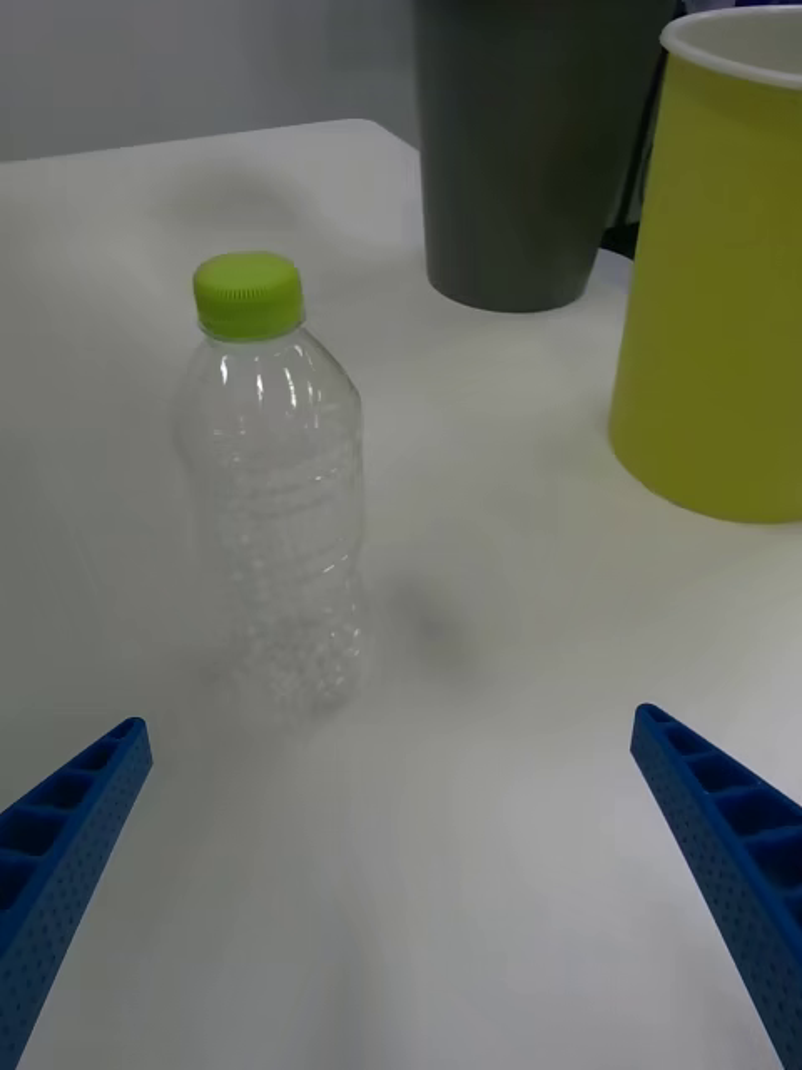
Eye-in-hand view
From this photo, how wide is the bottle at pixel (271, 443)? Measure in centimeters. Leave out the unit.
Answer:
6.1
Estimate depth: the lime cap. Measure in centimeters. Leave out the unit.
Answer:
18.3
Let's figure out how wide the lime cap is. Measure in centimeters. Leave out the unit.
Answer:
3.0
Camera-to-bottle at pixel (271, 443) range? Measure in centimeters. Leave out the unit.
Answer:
20.4
